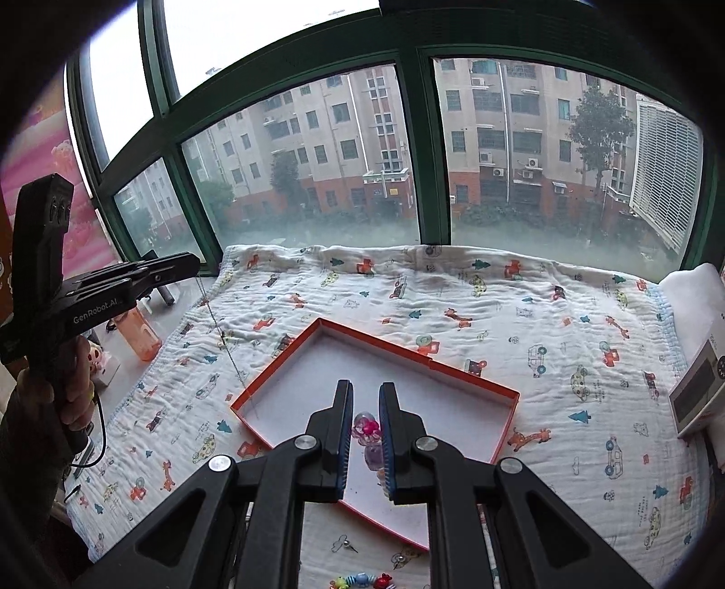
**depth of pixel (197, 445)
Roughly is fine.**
Looks like 0.31 m.

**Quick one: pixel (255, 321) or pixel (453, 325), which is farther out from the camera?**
I'd go with pixel (255, 321).

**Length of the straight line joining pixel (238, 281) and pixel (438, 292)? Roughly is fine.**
My estimate is 0.45 m.

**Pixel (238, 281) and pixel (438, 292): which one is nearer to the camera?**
It looks like pixel (438, 292) is nearer.

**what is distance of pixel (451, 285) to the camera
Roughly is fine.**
Around 0.45 m.

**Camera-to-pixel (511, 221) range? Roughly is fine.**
Estimated at 0.43 m.

